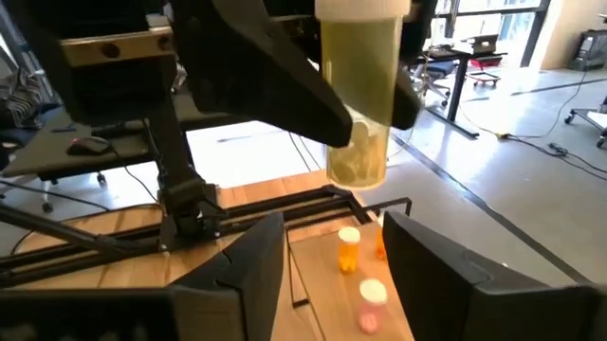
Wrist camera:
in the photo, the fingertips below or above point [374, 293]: above
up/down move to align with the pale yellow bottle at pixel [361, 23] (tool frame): 6.4 cm up
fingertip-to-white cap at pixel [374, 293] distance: 22.9 cm
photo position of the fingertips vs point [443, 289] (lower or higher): higher
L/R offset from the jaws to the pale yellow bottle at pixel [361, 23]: 0.3 cm right
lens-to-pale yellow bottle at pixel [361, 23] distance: 7.9 cm
